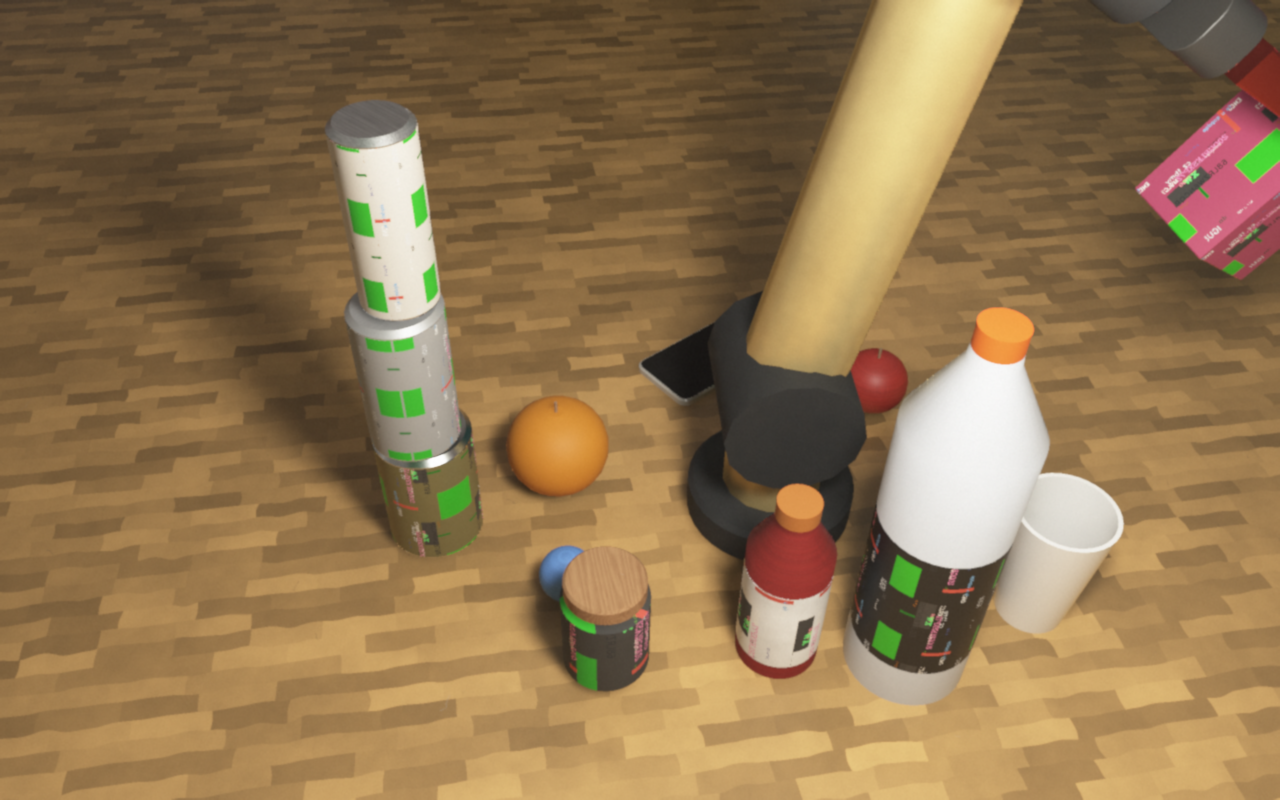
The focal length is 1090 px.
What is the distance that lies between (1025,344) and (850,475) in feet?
1.046

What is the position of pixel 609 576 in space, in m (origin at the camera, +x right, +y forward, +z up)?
(-0.021, 0.733, -0.119)

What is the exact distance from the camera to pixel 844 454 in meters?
0.792

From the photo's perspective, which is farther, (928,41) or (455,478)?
(455,478)

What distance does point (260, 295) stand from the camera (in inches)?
43.52

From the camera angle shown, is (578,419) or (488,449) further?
(488,449)

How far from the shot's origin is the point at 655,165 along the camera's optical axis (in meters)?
1.301

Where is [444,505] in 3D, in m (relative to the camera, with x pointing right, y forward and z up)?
(-0.147, 0.821, -0.079)

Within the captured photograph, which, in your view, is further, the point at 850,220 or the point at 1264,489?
the point at 1264,489

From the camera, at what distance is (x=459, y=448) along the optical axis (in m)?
0.801

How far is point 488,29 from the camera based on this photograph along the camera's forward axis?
1567 mm

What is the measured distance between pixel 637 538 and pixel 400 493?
0.637 feet

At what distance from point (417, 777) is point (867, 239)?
18.08 inches

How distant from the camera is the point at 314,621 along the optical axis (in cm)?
81.7

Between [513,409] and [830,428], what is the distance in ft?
1.084

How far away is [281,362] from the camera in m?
1.031

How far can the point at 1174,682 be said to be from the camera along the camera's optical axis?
0.789m
